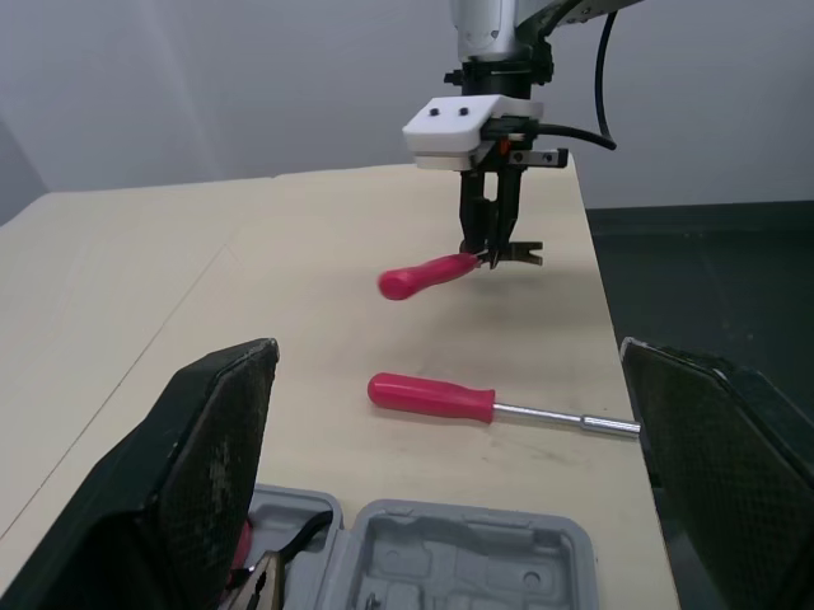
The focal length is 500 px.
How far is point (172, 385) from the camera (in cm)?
7.3
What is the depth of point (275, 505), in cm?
28.4
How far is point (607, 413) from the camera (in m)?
0.311
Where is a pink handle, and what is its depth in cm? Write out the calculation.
Position in the image: (400, 393)
Edge pixels: (367, 387), (492, 407)
Size in pixels = sqrt((492 - 367)**2 + (407 - 387)**2) = 127 px
Physical size ~ 8.3 cm
Depth = focal length * physical size / size in pixels = 500 * 8.3 / 127 = 32.7 cm
